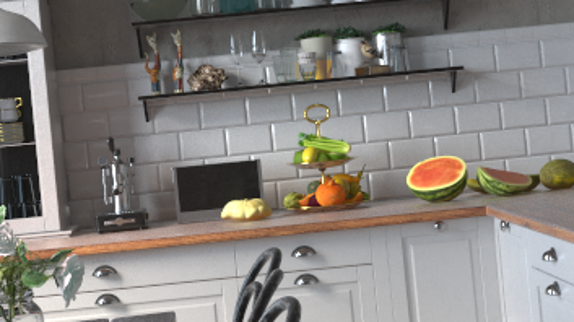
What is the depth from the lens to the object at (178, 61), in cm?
586.9
